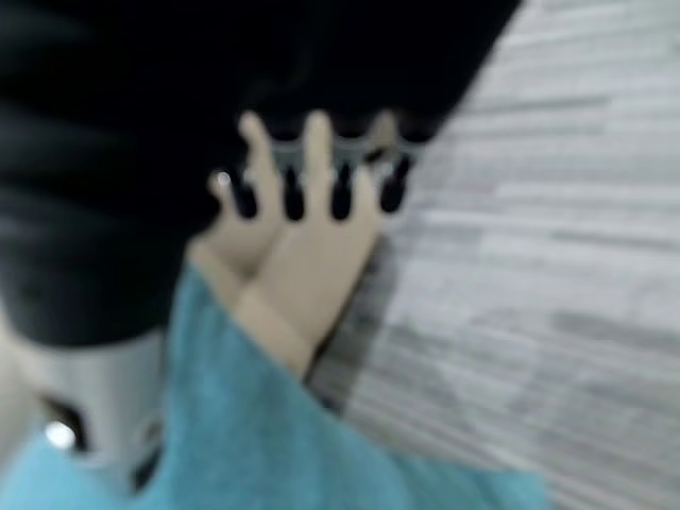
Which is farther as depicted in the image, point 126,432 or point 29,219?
point 126,432

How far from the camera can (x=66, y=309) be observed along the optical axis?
100 millimetres

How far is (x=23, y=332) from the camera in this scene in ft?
0.341

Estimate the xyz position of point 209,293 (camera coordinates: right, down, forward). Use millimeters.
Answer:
(-56, 11, 165)

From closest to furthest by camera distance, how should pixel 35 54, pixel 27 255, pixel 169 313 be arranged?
pixel 35 54
pixel 27 255
pixel 169 313

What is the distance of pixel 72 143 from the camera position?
75 mm

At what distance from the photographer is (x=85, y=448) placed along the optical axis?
0.126 meters

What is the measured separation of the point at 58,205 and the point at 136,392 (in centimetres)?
7.4

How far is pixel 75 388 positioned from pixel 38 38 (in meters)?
0.102

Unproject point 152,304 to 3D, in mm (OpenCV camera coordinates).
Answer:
(-57, 11, 113)

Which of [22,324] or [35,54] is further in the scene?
[22,324]

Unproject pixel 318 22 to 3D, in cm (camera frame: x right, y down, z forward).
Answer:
(-0.1, -4.4, 6.0)

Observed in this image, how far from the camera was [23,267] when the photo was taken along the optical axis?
9.1 centimetres

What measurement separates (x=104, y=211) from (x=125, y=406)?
77mm

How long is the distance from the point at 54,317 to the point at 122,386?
3.4cm

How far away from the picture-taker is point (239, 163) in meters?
0.104

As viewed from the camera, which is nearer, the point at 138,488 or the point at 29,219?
the point at 29,219

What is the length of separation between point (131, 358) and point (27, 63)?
0.291 feet

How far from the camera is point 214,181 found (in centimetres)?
10.4

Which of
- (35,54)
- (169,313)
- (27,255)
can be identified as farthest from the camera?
(169,313)

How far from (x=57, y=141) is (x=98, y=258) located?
31mm

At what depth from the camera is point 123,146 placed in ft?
0.257

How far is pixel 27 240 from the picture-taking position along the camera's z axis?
0.285ft
